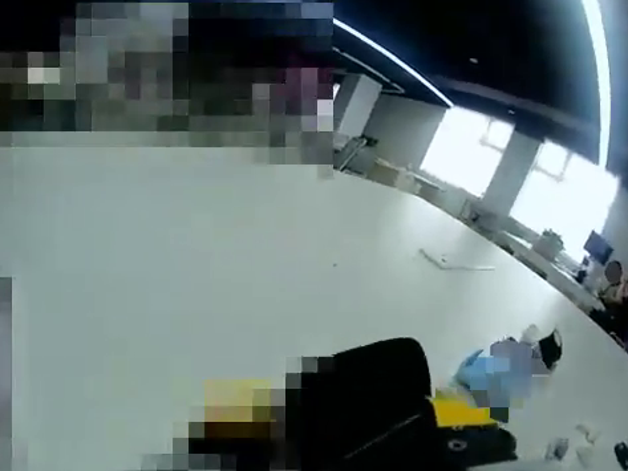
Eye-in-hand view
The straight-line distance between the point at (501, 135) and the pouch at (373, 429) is 5422 mm.
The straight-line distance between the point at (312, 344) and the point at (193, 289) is 90 mm.
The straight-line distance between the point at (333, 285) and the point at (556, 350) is 273 mm.
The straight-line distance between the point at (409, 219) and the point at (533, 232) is 4368 mm.
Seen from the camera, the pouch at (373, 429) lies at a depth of 72 mm.
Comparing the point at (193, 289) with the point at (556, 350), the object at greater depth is the point at (556, 350).
